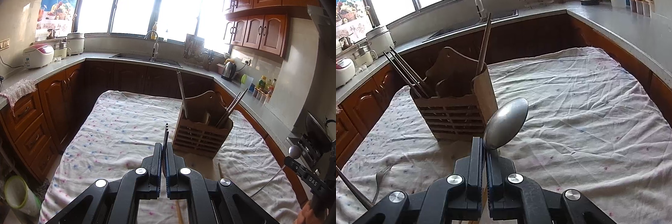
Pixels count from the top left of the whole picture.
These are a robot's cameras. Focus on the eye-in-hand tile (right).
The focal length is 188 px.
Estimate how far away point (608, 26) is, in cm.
59.0
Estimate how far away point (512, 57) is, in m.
1.356
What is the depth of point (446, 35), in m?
1.378
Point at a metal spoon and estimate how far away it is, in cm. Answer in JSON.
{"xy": [505, 123], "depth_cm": 10.9}
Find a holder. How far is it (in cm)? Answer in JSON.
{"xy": [456, 110], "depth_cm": 33.3}
